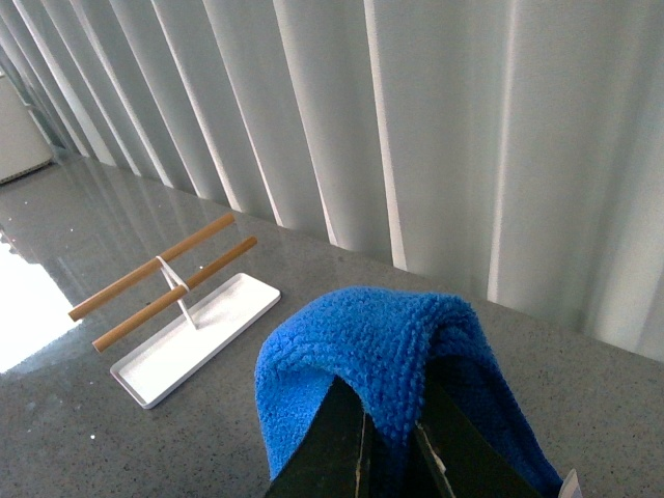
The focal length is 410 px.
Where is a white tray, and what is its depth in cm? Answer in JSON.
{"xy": [178, 350], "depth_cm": 60.6}
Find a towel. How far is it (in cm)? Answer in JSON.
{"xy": [375, 337], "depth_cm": 8.4}
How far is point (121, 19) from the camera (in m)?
0.80
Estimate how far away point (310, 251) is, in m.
0.77
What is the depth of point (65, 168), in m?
1.53
